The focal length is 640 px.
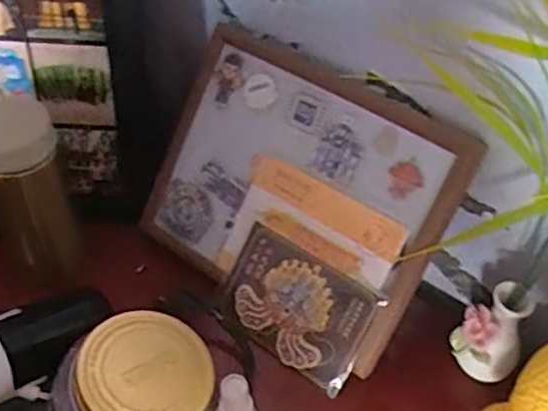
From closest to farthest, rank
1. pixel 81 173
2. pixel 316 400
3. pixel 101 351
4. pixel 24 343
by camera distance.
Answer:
pixel 101 351 → pixel 24 343 → pixel 316 400 → pixel 81 173

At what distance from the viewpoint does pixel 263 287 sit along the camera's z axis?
0.595 meters

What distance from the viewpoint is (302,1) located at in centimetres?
55.6

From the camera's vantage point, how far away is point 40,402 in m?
0.509

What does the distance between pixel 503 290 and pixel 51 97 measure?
17.85 inches

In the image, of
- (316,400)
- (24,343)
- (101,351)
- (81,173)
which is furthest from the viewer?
(81,173)

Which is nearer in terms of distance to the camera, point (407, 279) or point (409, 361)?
point (407, 279)

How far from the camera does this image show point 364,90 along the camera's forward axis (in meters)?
0.578

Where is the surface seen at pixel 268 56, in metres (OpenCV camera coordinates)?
(-0.006, -0.148, 0.633)

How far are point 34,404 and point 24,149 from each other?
0.672ft

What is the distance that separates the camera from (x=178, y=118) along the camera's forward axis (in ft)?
2.093

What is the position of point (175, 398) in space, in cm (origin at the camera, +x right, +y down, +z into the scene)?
(-7.0, 13.6, 45.0)

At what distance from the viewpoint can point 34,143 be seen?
52.5 cm

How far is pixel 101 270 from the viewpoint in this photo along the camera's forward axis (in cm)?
64.3

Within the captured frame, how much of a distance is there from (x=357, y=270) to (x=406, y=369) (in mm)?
118

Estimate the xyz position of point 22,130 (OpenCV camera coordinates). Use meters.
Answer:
(-0.206, -0.062, 0.527)

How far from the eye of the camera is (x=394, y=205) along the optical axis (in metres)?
0.537

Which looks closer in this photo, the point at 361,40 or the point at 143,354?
the point at 143,354

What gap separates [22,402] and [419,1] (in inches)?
17.42

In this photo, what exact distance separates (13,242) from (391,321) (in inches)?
15.22

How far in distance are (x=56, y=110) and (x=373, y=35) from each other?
1.029 ft

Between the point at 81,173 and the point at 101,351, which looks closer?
the point at 101,351

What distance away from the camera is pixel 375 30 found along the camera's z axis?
52.8 cm
